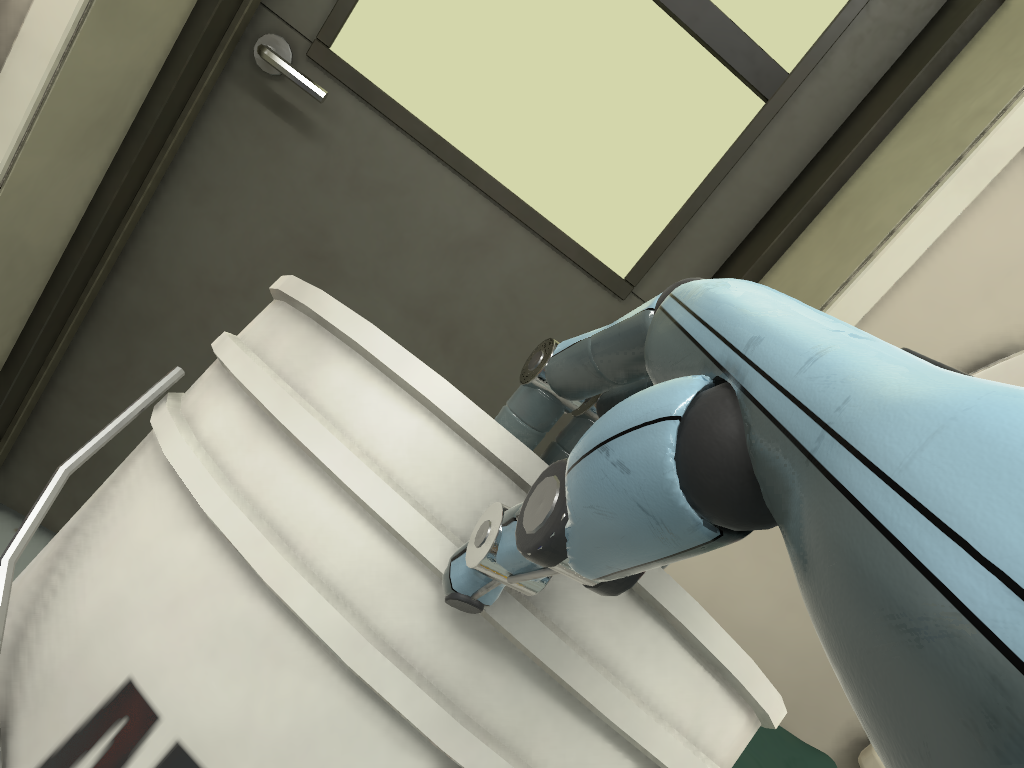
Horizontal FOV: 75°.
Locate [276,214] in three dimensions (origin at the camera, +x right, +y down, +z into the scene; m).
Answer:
(-0.398, -0.287, 1.122)

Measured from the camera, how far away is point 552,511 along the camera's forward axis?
0.449ft

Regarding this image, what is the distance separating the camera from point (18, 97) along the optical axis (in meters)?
0.765

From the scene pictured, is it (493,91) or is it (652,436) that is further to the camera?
(493,91)

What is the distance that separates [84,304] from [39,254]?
6.53 inches

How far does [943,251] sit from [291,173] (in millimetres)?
970

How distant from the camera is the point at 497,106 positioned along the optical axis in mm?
1084

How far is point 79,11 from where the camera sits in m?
0.741

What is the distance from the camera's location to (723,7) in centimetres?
104.1

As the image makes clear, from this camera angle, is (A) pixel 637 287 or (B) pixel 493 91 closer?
(B) pixel 493 91

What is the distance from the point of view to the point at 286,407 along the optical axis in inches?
8.39

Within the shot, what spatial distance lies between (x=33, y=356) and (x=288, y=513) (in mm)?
1176

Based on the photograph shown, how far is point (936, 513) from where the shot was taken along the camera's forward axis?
0.062 m

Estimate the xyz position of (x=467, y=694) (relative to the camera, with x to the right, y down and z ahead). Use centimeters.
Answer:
(-1.3, 8.8, 18.9)

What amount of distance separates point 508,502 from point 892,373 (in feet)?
0.427

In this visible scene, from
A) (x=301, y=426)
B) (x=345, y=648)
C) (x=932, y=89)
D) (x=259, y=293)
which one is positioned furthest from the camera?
(x=259, y=293)

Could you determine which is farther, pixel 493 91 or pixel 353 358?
pixel 493 91

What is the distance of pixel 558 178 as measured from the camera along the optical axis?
3.683 feet

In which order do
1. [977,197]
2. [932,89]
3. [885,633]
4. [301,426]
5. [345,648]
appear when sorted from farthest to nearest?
1. [932,89]
2. [977,197]
3. [301,426]
4. [345,648]
5. [885,633]

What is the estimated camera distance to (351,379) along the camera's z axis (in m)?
0.218

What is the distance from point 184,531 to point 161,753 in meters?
0.062

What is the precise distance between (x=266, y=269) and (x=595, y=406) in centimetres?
106.5

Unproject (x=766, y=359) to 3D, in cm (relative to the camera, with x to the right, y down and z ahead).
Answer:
(3.9, -0.4, 10.1)
